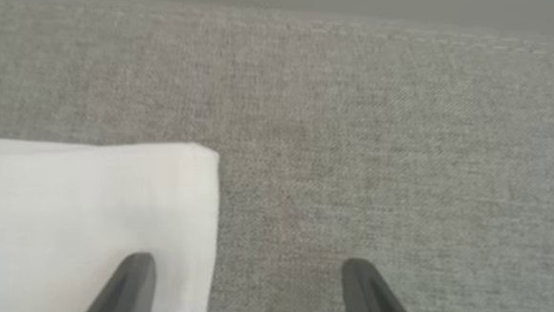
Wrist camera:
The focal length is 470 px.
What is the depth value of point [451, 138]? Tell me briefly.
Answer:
Point [451, 138] appears at a camera distance of 0.136 metres.
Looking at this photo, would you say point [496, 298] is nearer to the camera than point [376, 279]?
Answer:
no
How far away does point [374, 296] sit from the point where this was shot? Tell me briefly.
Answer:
Point [374, 296] lies at roughly 0.093 metres from the camera.
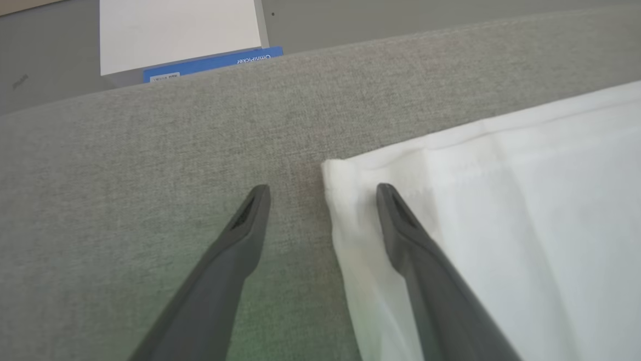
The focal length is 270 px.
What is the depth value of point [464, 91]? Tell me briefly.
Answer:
Point [464, 91] appears at a camera distance of 0.130 metres.
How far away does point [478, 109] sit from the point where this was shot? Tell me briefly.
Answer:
Point [478, 109] lies at roughly 0.129 metres from the camera.
